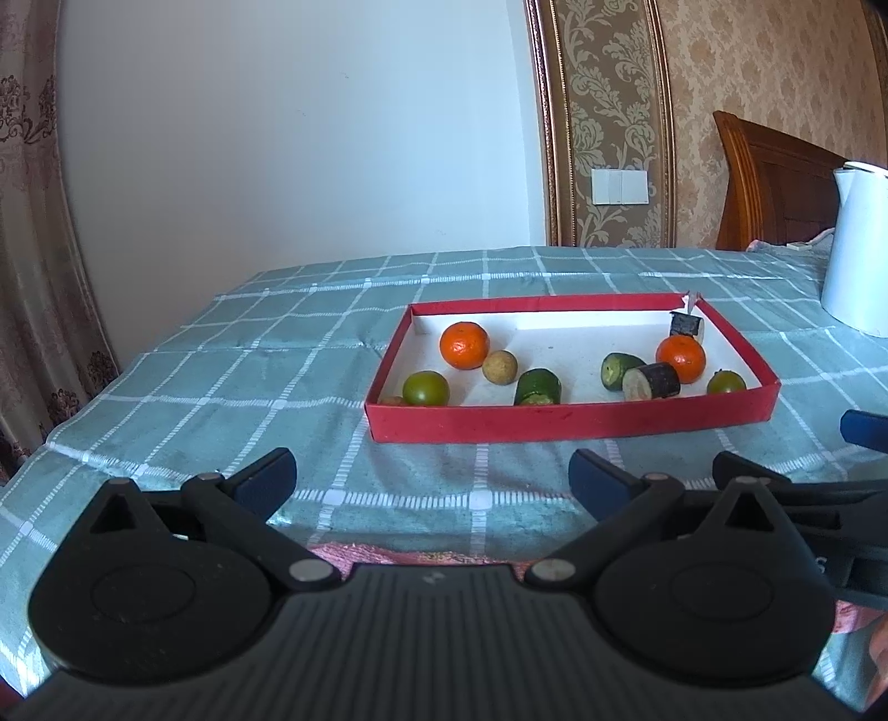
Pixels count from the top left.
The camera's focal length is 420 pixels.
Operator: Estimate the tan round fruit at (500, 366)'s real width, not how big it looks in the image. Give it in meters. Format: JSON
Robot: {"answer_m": 0.028}
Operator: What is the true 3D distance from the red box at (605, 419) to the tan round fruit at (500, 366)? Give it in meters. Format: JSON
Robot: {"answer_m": 0.098}
